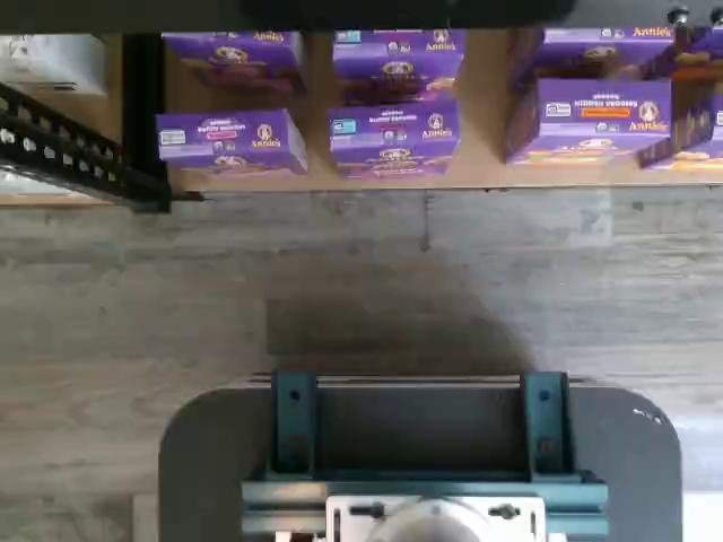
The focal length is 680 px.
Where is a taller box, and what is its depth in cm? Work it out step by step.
Location: (385, 67)
Edge pixels: (336, 68), (459, 65)
Apparent size = sqrt((459 - 336)^2 + (68 - 65)^2) = 123 px
Physical size ≈ 13.8 cm
Depth = focal length * physical size / apparent size = 680 * 13.8 / 123 = 76.3 cm
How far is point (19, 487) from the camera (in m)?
1.041
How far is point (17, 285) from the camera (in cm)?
104.1
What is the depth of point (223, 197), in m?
1.027
